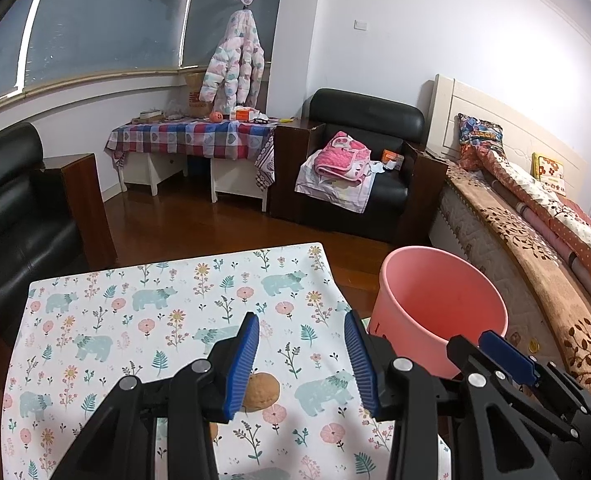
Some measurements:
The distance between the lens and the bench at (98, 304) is 27 cm.
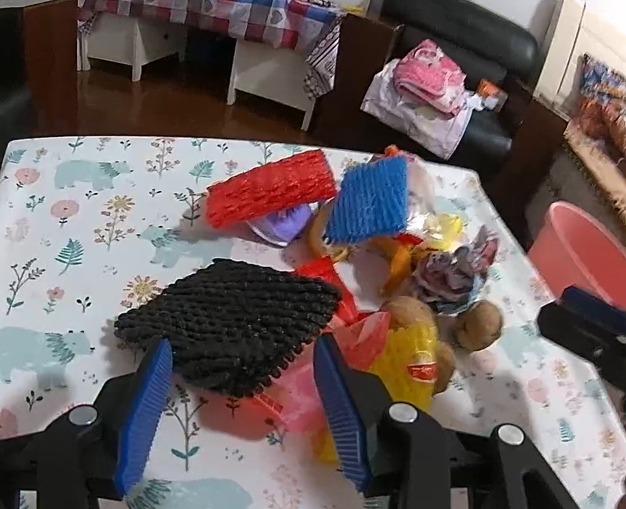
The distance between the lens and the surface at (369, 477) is 7 cm.
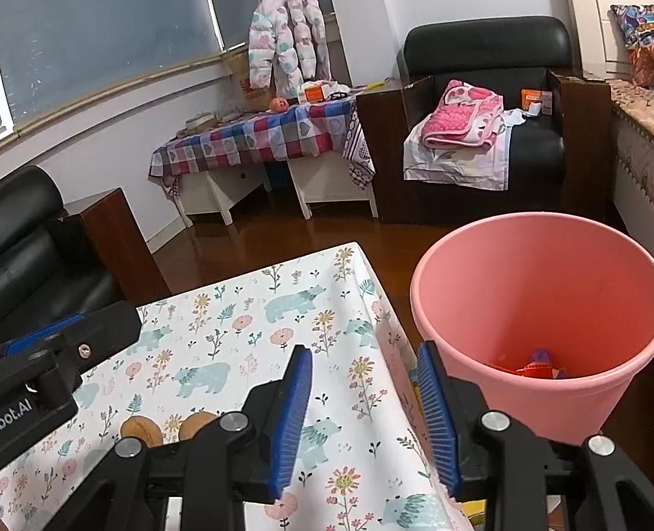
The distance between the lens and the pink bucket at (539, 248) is 34 cm.
